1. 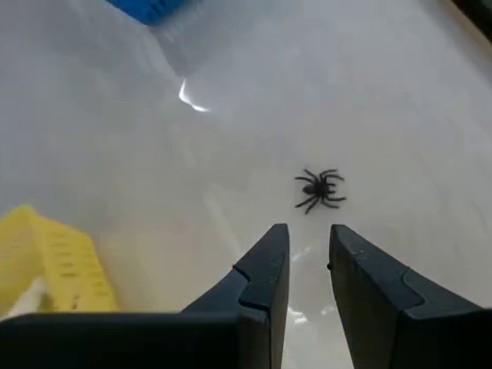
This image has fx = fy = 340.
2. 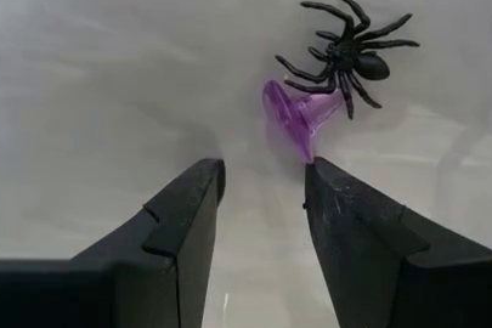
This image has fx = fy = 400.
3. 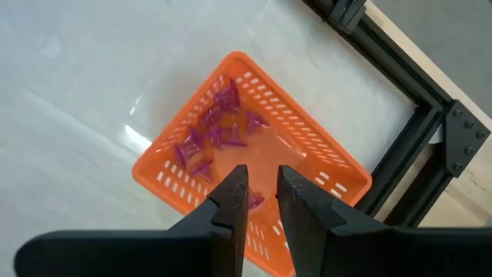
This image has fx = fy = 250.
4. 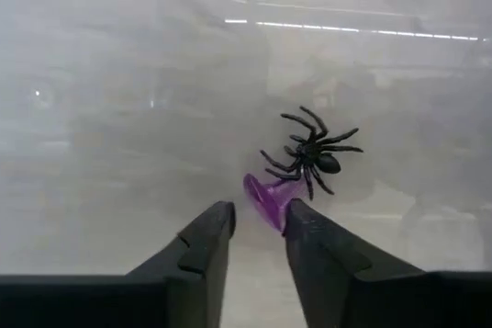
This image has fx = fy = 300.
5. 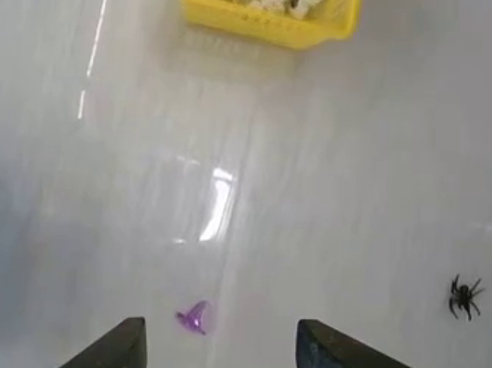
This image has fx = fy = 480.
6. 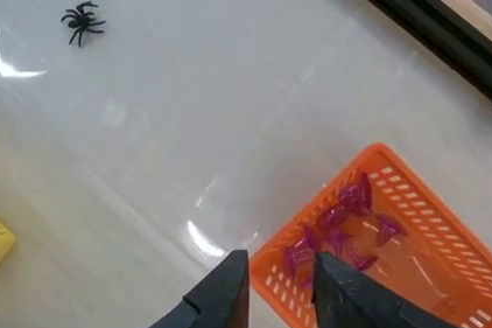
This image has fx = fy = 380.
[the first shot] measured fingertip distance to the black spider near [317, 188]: 0.113 meters
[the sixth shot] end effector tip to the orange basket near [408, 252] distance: 0.187 meters
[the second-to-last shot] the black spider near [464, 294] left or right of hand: Right
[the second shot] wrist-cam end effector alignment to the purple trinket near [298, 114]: Right: 0.005 meters; up: 0.021 meters
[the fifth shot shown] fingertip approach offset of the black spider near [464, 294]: 0.234 meters
